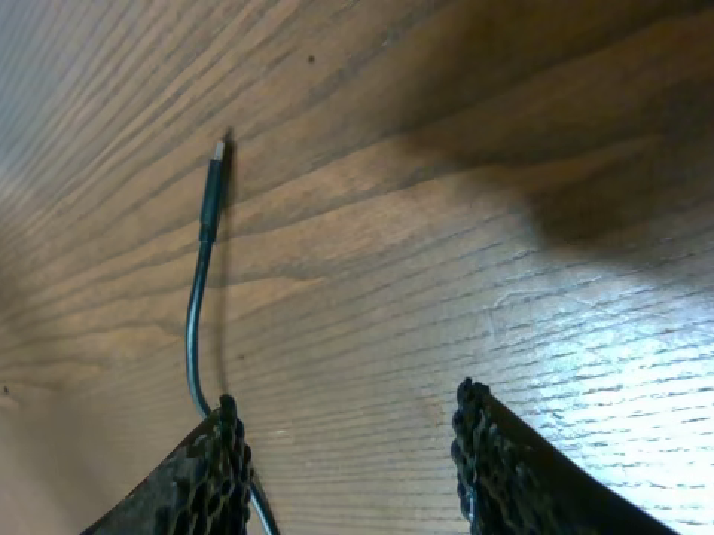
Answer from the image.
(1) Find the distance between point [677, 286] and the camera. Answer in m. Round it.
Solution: 0.11 meters
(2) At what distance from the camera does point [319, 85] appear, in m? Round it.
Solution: 0.15 meters
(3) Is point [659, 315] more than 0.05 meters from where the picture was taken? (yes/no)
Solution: yes
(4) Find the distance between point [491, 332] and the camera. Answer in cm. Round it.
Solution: 14 centimeters
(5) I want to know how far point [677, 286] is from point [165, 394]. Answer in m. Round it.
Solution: 0.23 meters
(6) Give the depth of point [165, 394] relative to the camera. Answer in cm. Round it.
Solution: 25 centimeters
